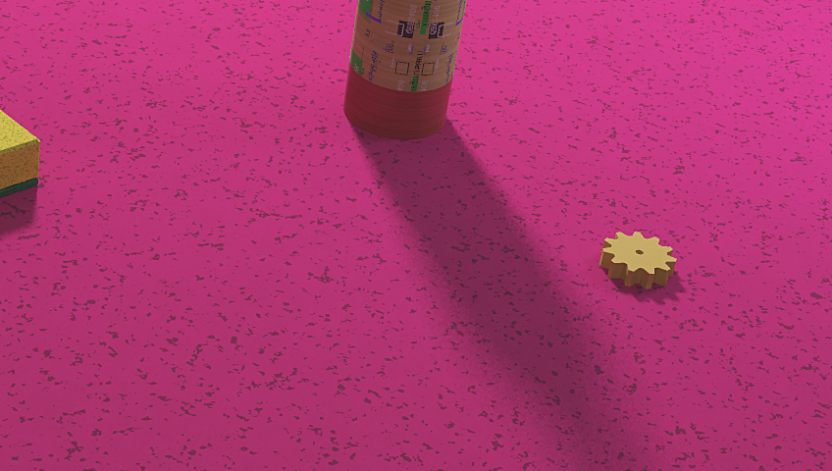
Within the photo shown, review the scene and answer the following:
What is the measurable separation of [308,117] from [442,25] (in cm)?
12.5

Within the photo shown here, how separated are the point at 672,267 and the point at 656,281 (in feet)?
0.051

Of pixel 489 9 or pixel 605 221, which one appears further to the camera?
pixel 489 9

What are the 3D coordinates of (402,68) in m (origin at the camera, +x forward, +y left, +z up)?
(1.415, 0.009, 0.118)

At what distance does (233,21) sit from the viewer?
1.562 meters

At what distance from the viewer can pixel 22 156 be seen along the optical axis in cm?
130.5

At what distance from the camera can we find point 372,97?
143.4 centimetres

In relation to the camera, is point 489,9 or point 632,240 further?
point 489,9

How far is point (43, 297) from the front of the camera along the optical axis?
122.7cm

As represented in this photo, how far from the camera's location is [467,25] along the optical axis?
1614 millimetres

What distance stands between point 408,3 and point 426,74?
0.058 m

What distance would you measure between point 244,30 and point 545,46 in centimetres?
24.0

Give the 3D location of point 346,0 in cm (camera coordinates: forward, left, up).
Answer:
(161.9, 5.6, 18.9)

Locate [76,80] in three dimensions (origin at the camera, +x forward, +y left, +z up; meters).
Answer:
(1.451, 0.245, 0.112)

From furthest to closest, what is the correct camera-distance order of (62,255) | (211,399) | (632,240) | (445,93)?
(445,93) > (632,240) > (62,255) > (211,399)

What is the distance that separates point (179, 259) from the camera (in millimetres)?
1282

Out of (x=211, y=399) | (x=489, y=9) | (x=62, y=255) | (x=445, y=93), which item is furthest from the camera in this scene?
(x=489, y=9)

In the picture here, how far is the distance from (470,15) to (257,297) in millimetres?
452

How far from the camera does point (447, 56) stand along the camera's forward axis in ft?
4.679

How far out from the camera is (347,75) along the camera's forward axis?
1.459 m

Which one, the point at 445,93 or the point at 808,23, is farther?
the point at 808,23

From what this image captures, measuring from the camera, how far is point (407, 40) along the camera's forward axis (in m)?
1.403

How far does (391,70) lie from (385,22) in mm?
36
